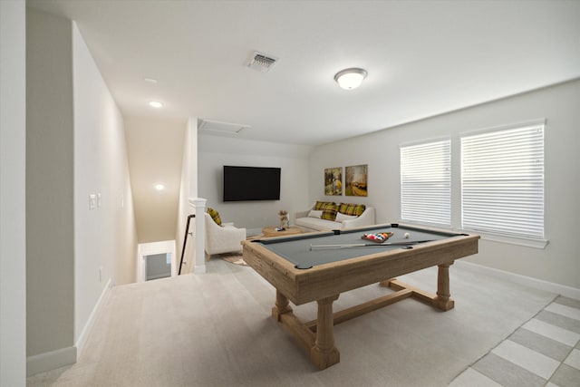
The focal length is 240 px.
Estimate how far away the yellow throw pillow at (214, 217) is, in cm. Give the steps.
Opposite edges: (207, 208), (221, 225)
True span ≈ 42.4 cm
Span in the image = √((221 − 207)² + (225 − 208)²) = 22 px
Depth = focal length × true span ÷ span in the image = 240 × 42.4 ÷ 22 = 462.5 cm
